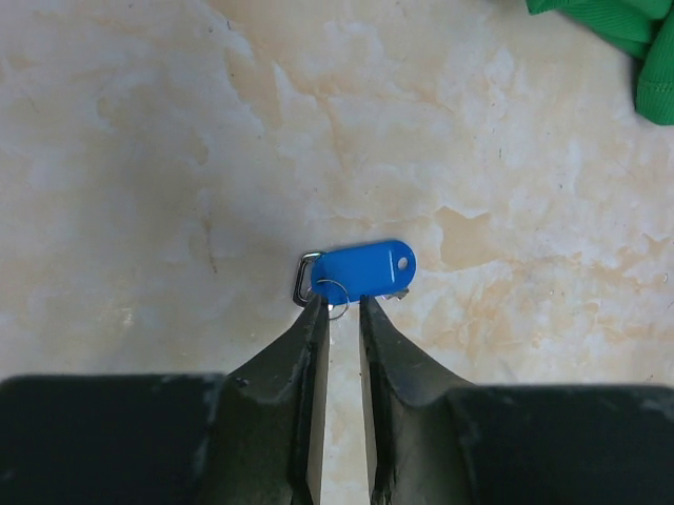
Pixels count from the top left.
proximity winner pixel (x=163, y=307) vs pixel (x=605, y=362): pixel (x=163, y=307)
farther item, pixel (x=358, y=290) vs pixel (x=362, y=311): pixel (x=358, y=290)
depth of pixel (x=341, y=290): 16.4 cm
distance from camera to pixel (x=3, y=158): 12.1 cm
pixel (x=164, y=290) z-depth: 14.4 cm
